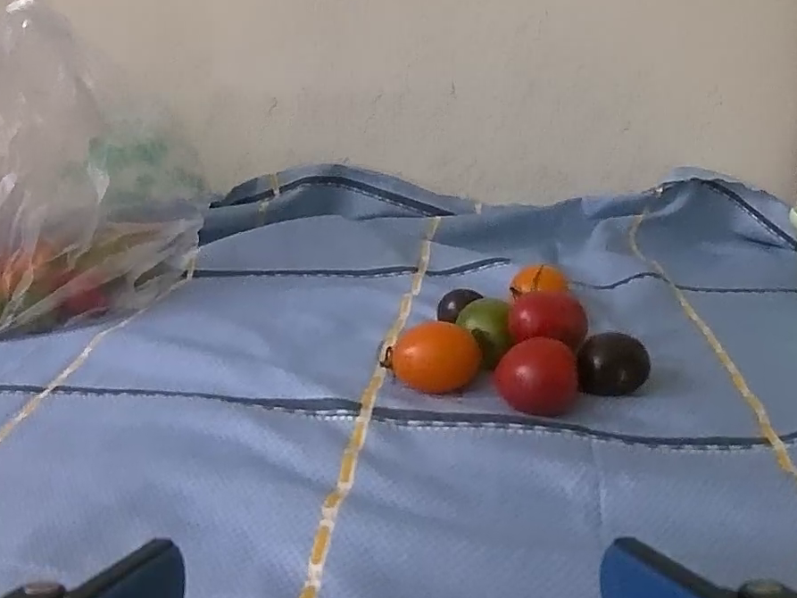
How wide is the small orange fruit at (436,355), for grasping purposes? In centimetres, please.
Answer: Around 3.1 cm.
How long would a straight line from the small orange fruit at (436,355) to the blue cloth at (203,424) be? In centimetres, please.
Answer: Around 9.2 cm.
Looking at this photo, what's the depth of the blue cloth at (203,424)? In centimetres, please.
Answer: Around 24.5 cm.
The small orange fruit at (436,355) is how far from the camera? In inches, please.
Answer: Around 9.9 in.
